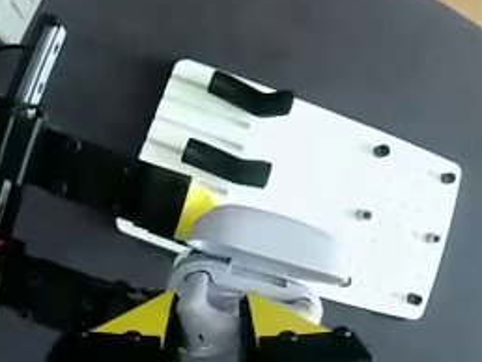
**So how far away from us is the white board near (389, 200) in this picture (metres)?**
That's 0.332m.

